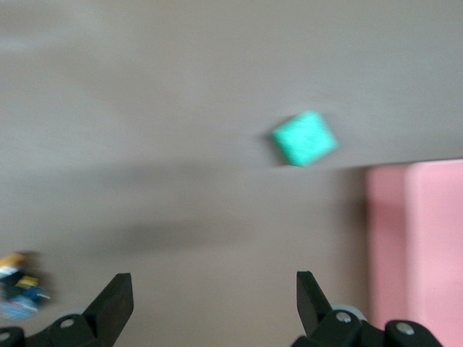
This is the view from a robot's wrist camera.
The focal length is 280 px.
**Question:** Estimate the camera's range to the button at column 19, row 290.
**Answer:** roughly 0.36 meters

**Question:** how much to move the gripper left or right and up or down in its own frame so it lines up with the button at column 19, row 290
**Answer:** left by 0.26 meters, down by 0.11 meters

